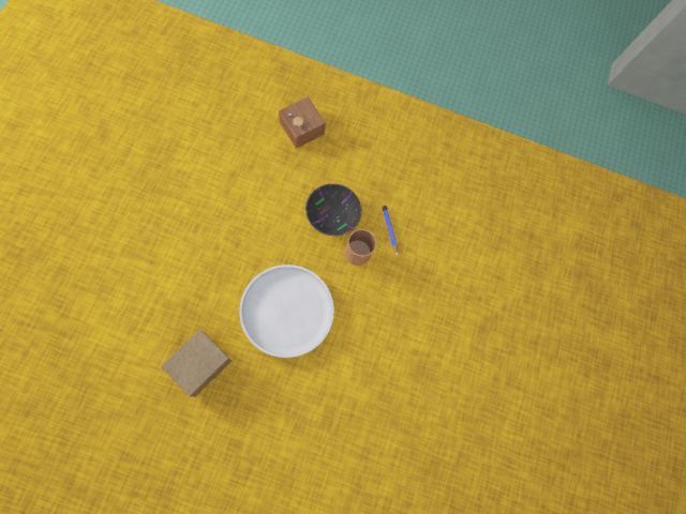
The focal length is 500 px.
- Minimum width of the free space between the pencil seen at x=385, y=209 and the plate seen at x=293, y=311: 16.5 cm
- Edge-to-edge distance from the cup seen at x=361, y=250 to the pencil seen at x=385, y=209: 4.7 cm
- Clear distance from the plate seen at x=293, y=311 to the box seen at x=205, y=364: 4.9 cm
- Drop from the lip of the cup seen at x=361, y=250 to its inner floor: 6.4 cm
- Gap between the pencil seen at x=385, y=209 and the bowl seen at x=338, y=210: 5.6 cm
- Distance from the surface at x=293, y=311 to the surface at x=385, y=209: 29.1 cm
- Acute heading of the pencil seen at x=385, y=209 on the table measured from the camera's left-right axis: 77 deg
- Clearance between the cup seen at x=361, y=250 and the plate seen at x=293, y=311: 7.2 cm
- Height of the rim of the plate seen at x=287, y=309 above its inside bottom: 1.7 cm
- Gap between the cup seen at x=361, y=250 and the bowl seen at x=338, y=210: 1.3 cm
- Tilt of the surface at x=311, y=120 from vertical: 90 deg
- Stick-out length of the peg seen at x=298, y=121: 0.8 cm
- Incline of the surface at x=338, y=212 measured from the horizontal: 0 deg
